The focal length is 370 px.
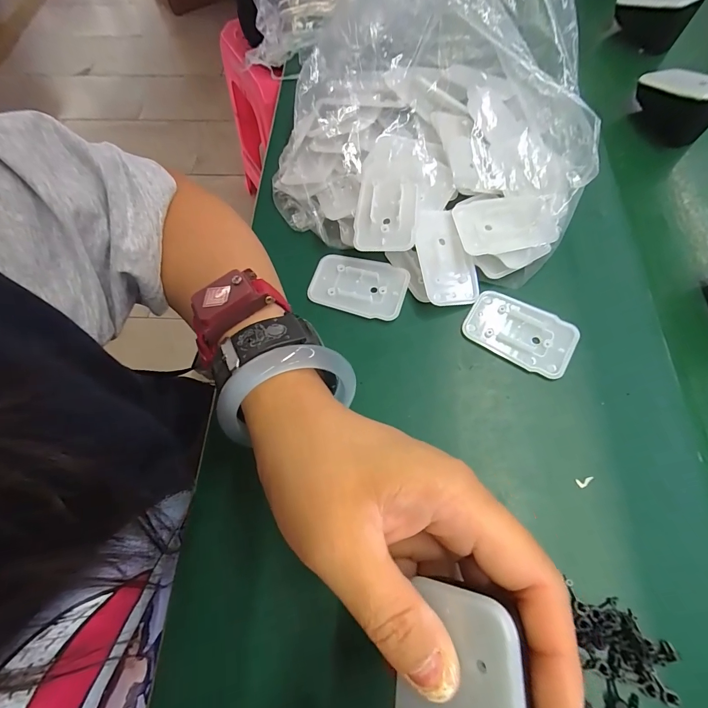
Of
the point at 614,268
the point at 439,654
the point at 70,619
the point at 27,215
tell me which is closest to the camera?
the point at 439,654

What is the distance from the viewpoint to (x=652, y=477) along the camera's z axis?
0.211 metres

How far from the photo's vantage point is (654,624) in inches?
7.18

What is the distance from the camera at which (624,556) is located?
196mm

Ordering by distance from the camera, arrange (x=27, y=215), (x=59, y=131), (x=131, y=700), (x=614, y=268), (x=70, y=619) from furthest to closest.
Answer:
1. (x=614, y=268)
2. (x=131, y=700)
3. (x=59, y=131)
4. (x=27, y=215)
5. (x=70, y=619)

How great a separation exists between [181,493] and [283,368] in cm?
9.1

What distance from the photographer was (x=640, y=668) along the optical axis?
0.171 m

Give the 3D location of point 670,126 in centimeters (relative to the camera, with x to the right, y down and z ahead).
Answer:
(28.0, -20.1, 32.5)

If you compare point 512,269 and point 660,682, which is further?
point 512,269

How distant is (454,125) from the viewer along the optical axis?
280 millimetres

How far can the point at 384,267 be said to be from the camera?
0.269 metres

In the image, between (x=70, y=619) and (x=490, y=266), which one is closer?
(x=70, y=619)

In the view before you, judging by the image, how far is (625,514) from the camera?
0.204 meters

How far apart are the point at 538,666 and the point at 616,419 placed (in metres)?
0.167

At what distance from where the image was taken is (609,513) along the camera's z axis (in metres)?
0.204

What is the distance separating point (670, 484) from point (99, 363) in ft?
1.010

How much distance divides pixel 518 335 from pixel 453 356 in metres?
0.046

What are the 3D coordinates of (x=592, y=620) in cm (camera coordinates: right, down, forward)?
(11.7, 13.1, 18.2)

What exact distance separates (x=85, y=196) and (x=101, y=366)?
8.9cm

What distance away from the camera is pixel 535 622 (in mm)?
108

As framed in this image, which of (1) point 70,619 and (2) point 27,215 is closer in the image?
(1) point 70,619

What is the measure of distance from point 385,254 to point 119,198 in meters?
0.168

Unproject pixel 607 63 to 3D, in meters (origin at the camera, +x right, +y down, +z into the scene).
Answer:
(0.282, -0.324, 0.409)
